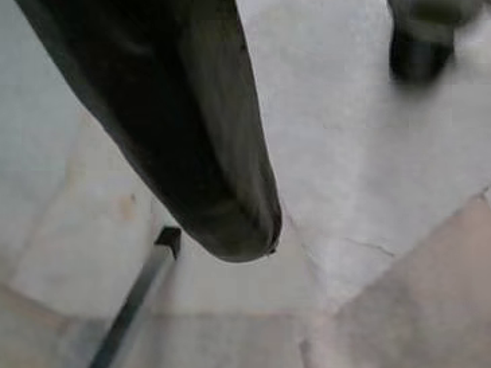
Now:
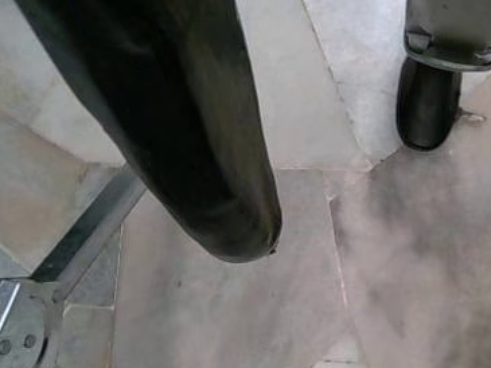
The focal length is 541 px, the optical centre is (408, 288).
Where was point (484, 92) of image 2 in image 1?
[443, 235]
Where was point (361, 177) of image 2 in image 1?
[327, 319]
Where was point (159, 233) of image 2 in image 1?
out of view
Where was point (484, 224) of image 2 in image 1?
[447, 357]
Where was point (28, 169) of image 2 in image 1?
[10, 325]
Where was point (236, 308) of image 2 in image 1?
out of view
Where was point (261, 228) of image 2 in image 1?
on the gripper
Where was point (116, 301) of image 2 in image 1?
out of view
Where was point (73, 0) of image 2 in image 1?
on the gripper
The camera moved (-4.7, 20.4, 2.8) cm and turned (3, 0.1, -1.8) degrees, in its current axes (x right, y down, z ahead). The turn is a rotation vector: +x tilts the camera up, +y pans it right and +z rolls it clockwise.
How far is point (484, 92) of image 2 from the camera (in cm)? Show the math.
Match in image 1: (443, 235)
Lens distortion: small
Corrected for the turn = (443, 235) rotated by (-3, -0.1, 1.8) degrees = (443, 265)
Disparity in y = 265 - 92 = 173 px
Pixels from centre = 265 - 288 = -23 px
Depth = (focal length × move down - pixels from centre × move ahead) / disparity = (541 × 20.4 - (-23) × 2.8) / 173 = (11036.4 - (-64.4)) / 173 = 11100.8 / 173 = 64.2 cm
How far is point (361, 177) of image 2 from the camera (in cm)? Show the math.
Match in image 1: (327, 319)
Lens distortion: small
Corrected for the turn = (327, 319) rotated by (-3, -0.1, 1.8) degrees = (324, 345)
Disparity in y = 345 - 177 = 168 px
Pixels from centre = 345 - 288 = 57 px
Depth = (focal length × move down - pixels from centre × move ahead) / disparity = (541 × 20.4 - 57 × 2.8) / 168 = (11036.4 - 159.6) / 168 = 10876.8 / 168 = 64.7 cm
